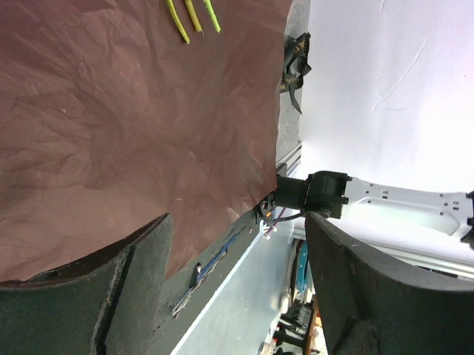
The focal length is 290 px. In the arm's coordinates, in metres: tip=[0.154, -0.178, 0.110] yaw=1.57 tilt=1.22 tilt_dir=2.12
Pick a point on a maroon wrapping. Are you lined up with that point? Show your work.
Maroon wrapping: pixel (130, 125)
Going straight down, the gripper lands at: (92, 185)
Offset right in the picture ≈ 0.042 m
Offset up in the picture ≈ 0.032 m
Picture right, in the arm's axes = (cos(yaw), sin(yaw)) = (cos(1.57), sin(1.57)) = (0.001, 1.000)
Picture up, in the arm's axes = (-sin(yaw), cos(yaw)) = (-1.000, 0.001)
Move = offset right × picture right + offset up × picture up = 0.042 × (0.001, 1.000) + 0.032 × (-1.000, 0.001) = (-0.032, 0.042) m
New position = tip + move = (0.154, -0.178) + (-0.032, 0.042) = (0.122, -0.136) m
Distance to move = √((-0.032)² + 0.042²) = 0.053 m
Lined up (within 0.02 m)? 0.053 ≥ 0.02, so no
